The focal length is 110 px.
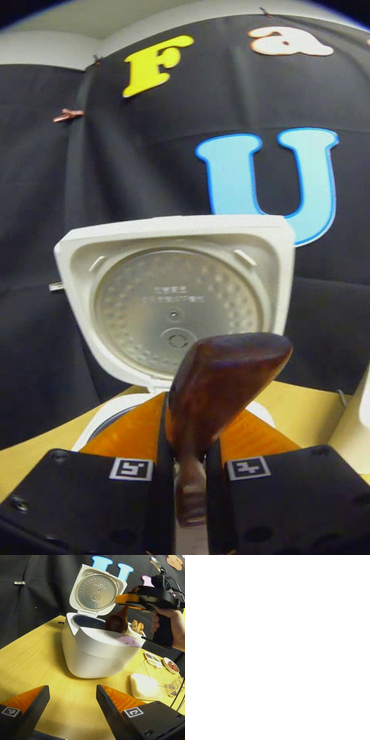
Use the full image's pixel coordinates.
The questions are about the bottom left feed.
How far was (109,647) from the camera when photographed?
28.1 centimetres

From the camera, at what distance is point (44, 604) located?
722 millimetres

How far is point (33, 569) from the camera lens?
52.6 centimetres

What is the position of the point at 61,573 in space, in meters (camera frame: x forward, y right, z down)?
(0.595, -0.198, -0.617)

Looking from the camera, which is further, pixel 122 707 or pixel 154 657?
pixel 154 657

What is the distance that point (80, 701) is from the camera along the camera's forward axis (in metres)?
0.275

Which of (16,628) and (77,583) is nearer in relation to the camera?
(77,583)

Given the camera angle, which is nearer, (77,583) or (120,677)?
(77,583)

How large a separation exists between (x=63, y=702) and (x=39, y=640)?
31.7 centimetres

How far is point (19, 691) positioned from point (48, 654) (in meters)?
0.207

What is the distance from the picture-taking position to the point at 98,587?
16.46 inches

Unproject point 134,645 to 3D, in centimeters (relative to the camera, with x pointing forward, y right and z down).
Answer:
(31.0, 13.0, -0.3)

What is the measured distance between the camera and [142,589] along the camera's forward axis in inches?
7.98

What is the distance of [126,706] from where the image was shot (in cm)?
9.7

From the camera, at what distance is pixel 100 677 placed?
39.7cm

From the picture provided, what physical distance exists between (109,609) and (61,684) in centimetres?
46.0

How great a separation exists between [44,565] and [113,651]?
85.7 centimetres
